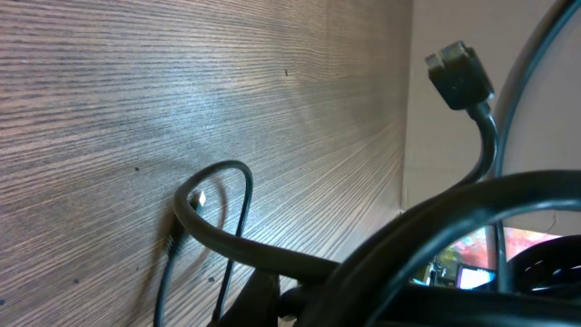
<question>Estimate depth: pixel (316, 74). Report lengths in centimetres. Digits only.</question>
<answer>33.5</answer>
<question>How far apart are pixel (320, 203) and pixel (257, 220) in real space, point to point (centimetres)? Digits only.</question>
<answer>13.1</answer>
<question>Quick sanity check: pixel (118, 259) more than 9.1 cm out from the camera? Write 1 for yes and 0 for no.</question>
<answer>1</answer>
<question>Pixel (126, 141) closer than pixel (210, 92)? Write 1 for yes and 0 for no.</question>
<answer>1</answer>
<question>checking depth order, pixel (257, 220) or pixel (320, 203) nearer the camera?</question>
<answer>pixel (257, 220)</answer>
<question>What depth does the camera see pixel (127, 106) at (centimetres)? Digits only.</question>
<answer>16.1</answer>
